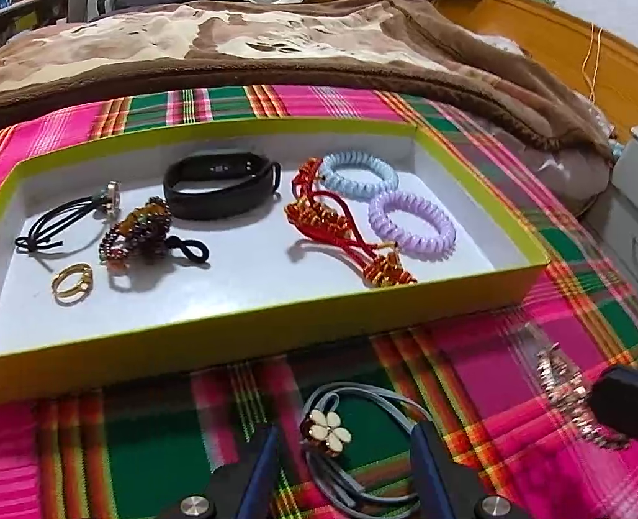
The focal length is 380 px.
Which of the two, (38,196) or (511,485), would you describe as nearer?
(511,485)

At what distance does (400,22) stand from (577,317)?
1539 millimetres

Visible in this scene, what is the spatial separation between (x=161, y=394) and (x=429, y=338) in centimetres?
11.6

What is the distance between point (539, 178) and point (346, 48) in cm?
63.4

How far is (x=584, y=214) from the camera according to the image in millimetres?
827

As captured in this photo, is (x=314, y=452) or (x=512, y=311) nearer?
(x=314, y=452)

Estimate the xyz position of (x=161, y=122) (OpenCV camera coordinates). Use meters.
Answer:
(-0.133, -0.122, 0.293)

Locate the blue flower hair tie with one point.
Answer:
(327, 432)

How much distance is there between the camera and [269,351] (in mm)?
143

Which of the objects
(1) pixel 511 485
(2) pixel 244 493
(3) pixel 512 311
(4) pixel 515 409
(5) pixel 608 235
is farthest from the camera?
(5) pixel 608 235

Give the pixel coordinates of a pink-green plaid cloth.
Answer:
[566, 342]

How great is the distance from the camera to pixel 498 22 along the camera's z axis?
136.3 cm

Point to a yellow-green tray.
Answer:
(250, 342)

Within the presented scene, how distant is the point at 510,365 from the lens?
0.161 m

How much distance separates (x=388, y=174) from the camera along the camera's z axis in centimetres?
25.3

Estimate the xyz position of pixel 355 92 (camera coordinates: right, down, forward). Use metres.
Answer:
(0.037, -0.185, 0.393)

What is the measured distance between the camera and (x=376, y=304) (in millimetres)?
141

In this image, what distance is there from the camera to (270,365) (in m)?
0.144

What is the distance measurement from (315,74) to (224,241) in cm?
40.7

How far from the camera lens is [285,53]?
788 millimetres
